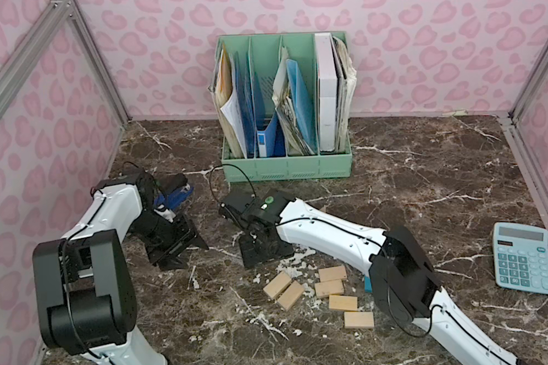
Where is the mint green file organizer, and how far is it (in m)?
(284, 99), 0.956 m
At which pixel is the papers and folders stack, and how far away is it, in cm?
(293, 116), 97.0 cm
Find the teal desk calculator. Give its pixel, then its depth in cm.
(522, 253), 92.6 cm
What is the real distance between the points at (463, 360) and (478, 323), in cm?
23.2
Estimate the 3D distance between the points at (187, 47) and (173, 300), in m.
0.63
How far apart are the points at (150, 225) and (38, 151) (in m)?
0.35
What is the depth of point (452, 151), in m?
1.15
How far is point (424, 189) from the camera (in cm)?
106.9
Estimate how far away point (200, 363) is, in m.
0.81
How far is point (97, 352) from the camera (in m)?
0.51
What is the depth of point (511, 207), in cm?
103.6
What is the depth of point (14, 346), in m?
0.81
